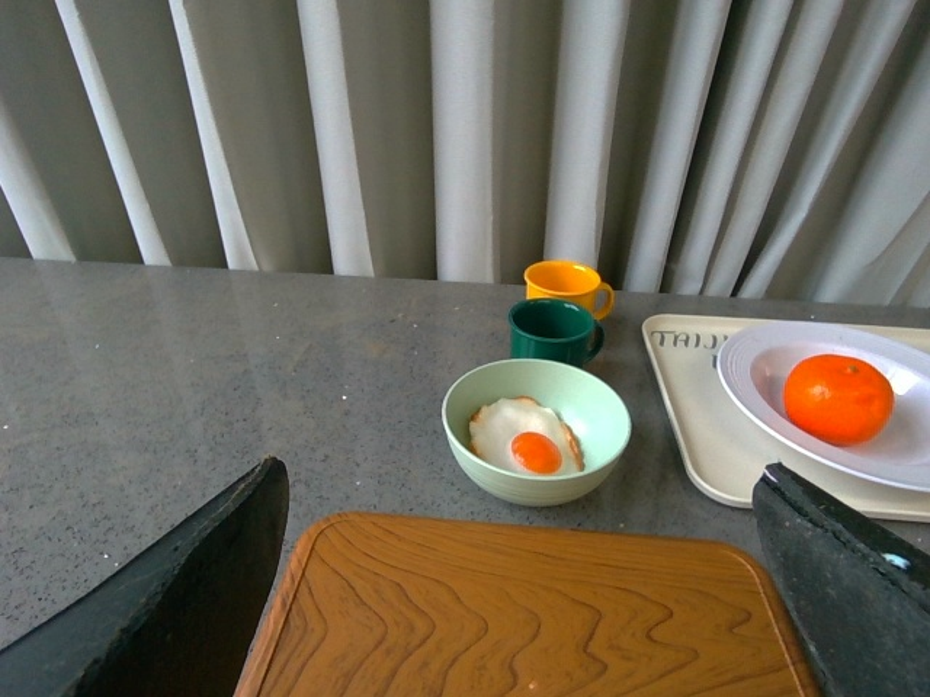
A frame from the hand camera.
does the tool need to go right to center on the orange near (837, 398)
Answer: yes
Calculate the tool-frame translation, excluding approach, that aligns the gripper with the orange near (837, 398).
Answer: 26.6 cm to the right, then 16.8 cm down
